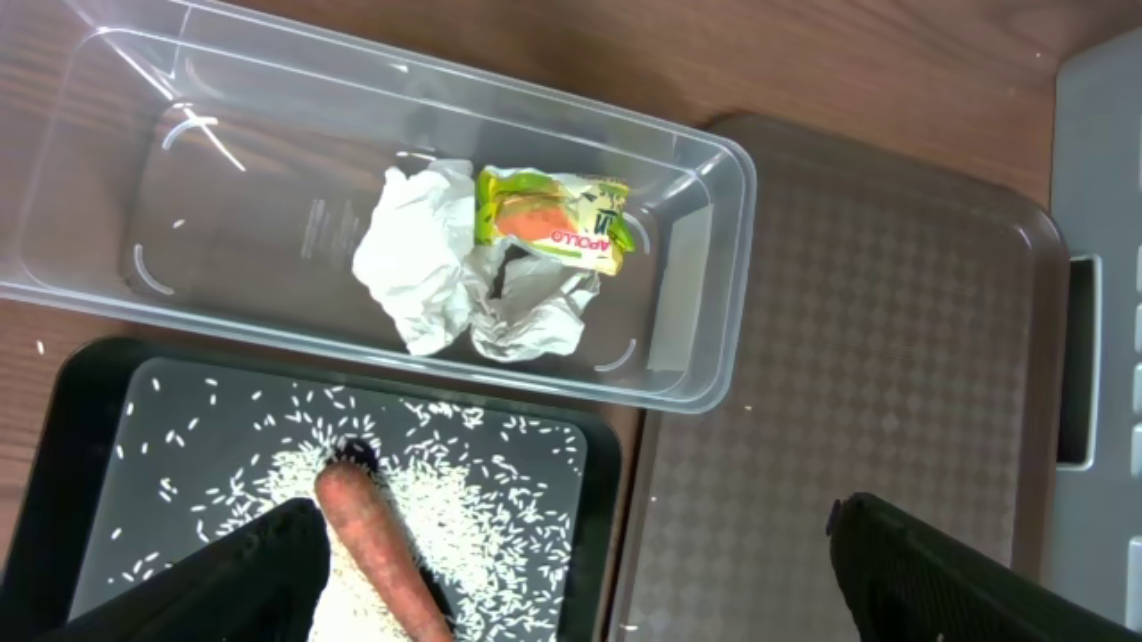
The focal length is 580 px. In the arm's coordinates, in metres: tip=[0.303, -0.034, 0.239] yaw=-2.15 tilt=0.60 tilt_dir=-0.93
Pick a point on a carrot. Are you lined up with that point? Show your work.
Carrot: at (366, 526)
Where the gripper would land if lowered vertically: (475, 424)
Error right in the picture ≈ -0.056 m
Error up in the picture ≈ -0.050 m
Picture right, in the arm's axes = (cos(yaw), sin(yaw)) = (cos(-2.15), sin(-2.15)) = (-0.547, -0.837)
Picture up, in the arm's axes = (-sin(yaw), cos(yaw)) = (0.837, -0.547)
Move = error right × picture right + error up × picture up = -0.056 × (-0.547, -0.837) + (-0.050) × (0.837, -0.547) = (-0.011, 0.074) m
New position = tip + move = (0.303, -0.034) + (-0.011, 0.074) = (0.292, 0.040) m
Length of the move = √((-0.011)² + 0.074²) = 0.075 m
Lined up (within 0.02 m)? 0.075 ≥ 0.02, so no
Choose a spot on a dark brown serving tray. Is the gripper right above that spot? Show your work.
Dark brown serving tray: at (889, 402)
Where the gripper would land if lowered vertically: (475, 424)
Error right in the picture ≈ 0.276 m
Error up in the picture ≈ 0.012 m
Picture right, in the arm's axes = (cos(yaw), sin(yaw)) = (cos(-2.15), sin(-2.15)) = (-0.547, -0.837)
Picture up, in the arm's axes = (-sin(yaw), cos(yaw)) = (0.837, -0.547)
Move = error right × picture right + error up × picture up = 0.276 × (-0.547, -0.837) + 0.012 × (0.837, -0.547) = (-0.141, -0.238) m
New position = tip + move = (0.303, -0.034) + (-0.141, -0.238) = (0.162, -0.272) m
Length of the move = √((-0.141)² + (-0.238)²) = 0.277 m
Lined up (within 0.02 m)? 0.277 ≥ 0.02, so no
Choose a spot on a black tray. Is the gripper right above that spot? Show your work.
Black tray: at (77, 446)
Where the gripper would land if lowered vertically: (475, 424)
Error right in the picture ≈ -0.195 m
Error up in the picture ≈ -0.009 m
Picture right, in the arm's axes = (cos(yaw), sin(yaw)) = (cos(-2.15), sin(-2.15)) = (-0.547, -0.837)
Picture up, in the arm's axes = (-sin(yaw), cos(yaw)) = (0.837, -0.547)
Move = error right × picture right + error up × picture up = -0.195 × (-0.547, -0.837) + (-0.009) × (0.837, -0.547) = (0.099, 0.168) m
New position = tip + move = (0.303, -0.034) + (0.099, 0.168) = (0.402, 0.134) m
Length of the move = √(0.099² + 0.168²) = 0.195 m
Lined up (within 0.02 m)? 0.195 ≥ 0.02, so no
